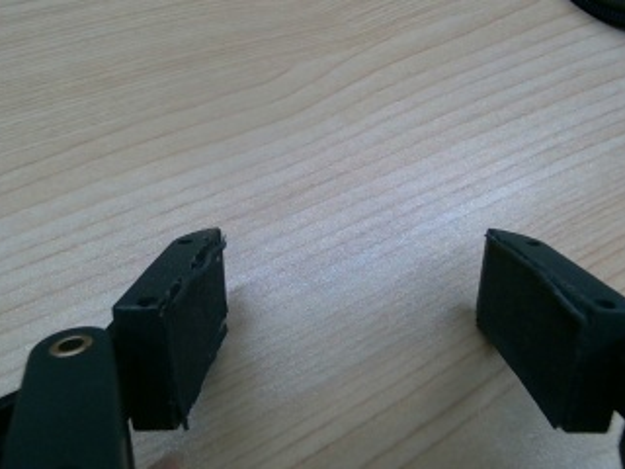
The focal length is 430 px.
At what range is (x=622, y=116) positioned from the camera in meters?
0.140

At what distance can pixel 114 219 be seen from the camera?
11.9 centimetres

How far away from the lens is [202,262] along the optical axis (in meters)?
0.081

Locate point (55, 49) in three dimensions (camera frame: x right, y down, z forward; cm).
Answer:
(-9.6, -6.9, 15.7)

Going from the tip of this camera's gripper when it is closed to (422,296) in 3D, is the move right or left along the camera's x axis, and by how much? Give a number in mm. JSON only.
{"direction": "right", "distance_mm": 19}

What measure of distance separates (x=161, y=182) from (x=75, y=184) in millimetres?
26

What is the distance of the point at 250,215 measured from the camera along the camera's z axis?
0.120 metres

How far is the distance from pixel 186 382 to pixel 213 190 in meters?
0.065

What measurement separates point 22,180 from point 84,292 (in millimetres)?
46

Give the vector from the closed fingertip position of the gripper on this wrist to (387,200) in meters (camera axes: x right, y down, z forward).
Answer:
(0.013, -0.017, 0.009)

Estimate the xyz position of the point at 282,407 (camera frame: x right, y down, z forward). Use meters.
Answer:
(-0.007, 0.039, 0.094)

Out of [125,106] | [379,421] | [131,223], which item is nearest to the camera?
[379,421]

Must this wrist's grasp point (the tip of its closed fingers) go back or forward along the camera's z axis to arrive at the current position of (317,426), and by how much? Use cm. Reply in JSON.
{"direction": "back", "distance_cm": 2.1}

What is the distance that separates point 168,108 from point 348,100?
6.0cm

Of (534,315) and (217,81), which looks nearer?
(534,315)

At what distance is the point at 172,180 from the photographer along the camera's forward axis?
0.413 ft

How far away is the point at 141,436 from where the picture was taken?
90mm

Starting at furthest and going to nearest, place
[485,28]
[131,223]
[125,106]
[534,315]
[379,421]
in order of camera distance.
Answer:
1. [485,28]
2. [125,106]
3. [131,223]
4. [379,421]
5. [534,315]

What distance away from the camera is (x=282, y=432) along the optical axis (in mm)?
92

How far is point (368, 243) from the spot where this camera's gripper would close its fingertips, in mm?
8

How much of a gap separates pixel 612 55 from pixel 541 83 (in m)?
0.034

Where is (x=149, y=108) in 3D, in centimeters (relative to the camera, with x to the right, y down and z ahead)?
(-5.5, -4.2, 14.1)

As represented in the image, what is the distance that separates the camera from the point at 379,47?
0.515 ft

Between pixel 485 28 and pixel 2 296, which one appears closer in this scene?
pixel 2 296

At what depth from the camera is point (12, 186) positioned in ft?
0.410

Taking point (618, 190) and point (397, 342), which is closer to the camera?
point (397, 342)
